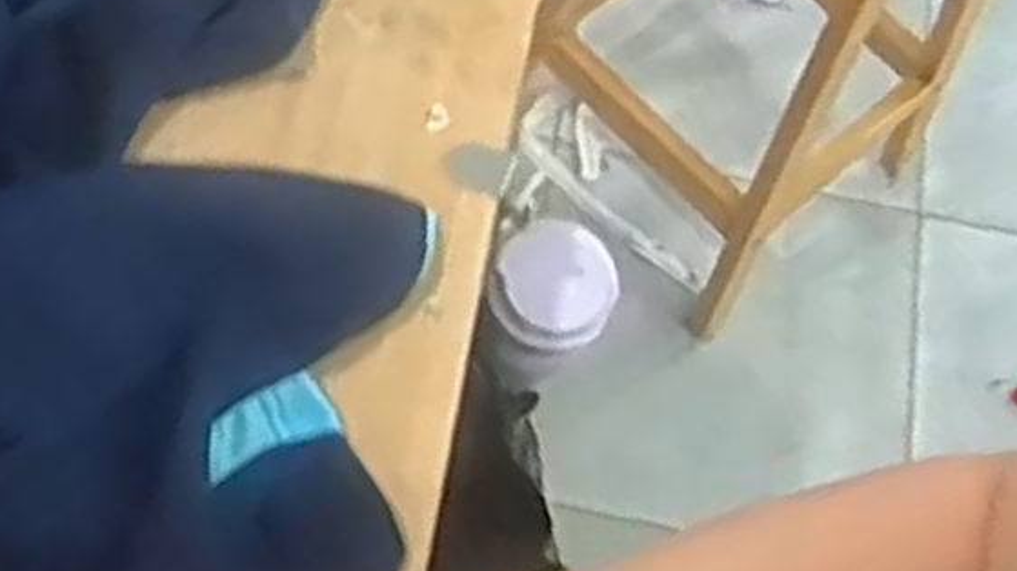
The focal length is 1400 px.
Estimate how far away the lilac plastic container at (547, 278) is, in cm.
71.8
